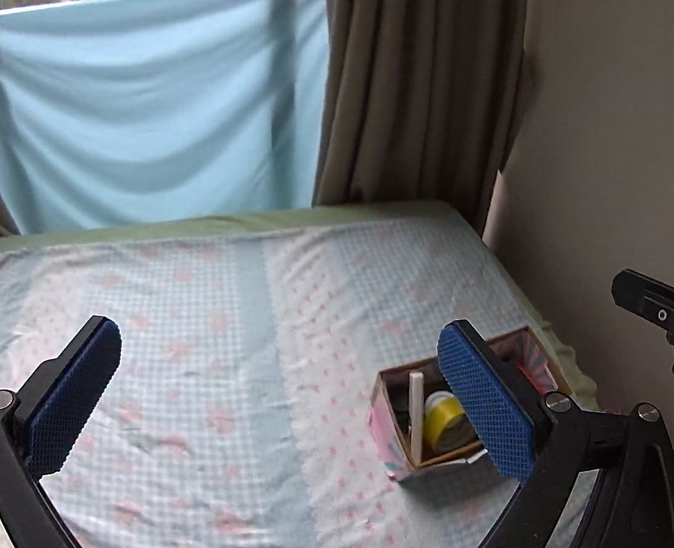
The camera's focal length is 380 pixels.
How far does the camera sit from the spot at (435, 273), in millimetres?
893 millimetres
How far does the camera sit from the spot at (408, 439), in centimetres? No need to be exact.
60 centimetres
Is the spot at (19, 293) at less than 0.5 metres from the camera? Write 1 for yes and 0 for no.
0
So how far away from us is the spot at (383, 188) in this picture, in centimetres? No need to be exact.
112 centimetres
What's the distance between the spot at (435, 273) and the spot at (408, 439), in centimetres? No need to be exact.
42 centimetres
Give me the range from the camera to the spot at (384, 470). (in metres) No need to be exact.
0.56 metres
